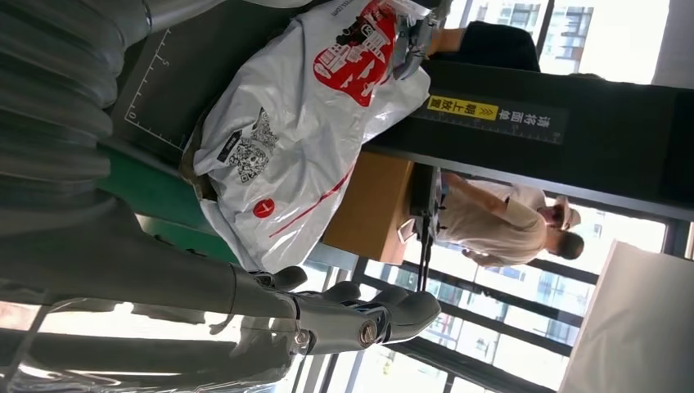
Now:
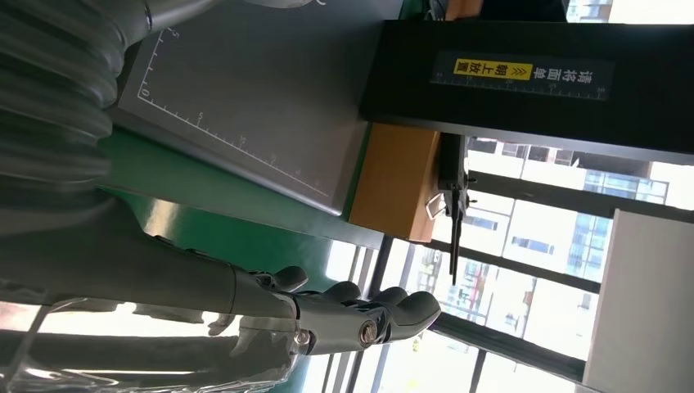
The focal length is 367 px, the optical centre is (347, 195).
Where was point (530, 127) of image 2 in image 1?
[494, 163]
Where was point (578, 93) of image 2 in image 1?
[537, 136]
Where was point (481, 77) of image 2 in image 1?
[452, 114]
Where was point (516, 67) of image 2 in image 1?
[484, 108]
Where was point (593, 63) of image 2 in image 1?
[551, 110]
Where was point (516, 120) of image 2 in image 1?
[482, 156]
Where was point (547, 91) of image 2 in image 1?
[510, 131]
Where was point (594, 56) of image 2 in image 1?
[553, 103]
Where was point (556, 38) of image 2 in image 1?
[521, 85]
